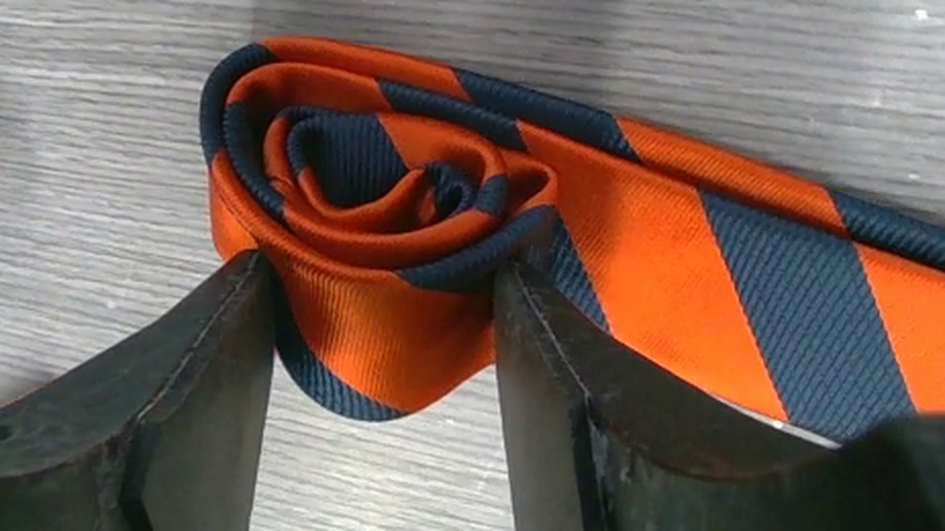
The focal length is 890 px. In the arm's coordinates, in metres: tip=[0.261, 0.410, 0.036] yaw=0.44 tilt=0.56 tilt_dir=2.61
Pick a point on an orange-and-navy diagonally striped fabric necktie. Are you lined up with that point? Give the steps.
Orange-and-navy diagonally striped fabric necktie: at (835, 313)
Where the gripper would land: (380, 278)
Error right in the image ≈ 0.072 m
Error up in the image ≈ -0.001 m
Image right, in the arm's axes = (cos(yaw), sin(yaw)) = (cos(0.44), sin(0.44)) = (0.905, 0.426)
Image up, in the arm's axes = (-sin(yaw), cos(yaw)) = (-0.426, 0.905)
Move = error right × image right + error up × image up = 0.072 × (0.905, 0.426) + (-0.001) × (-0.426, 0.905) = (0.066, 0.030) m
New position = tip + move = (0.261, 0.410) + (0.066, 0.030) = (0.327, 0.440) m
Distance to move = √(0.066² + 0.030²) = 0.072 m
Lined up (within 0.02 m)? 0.072 ≥ 0.02, so no
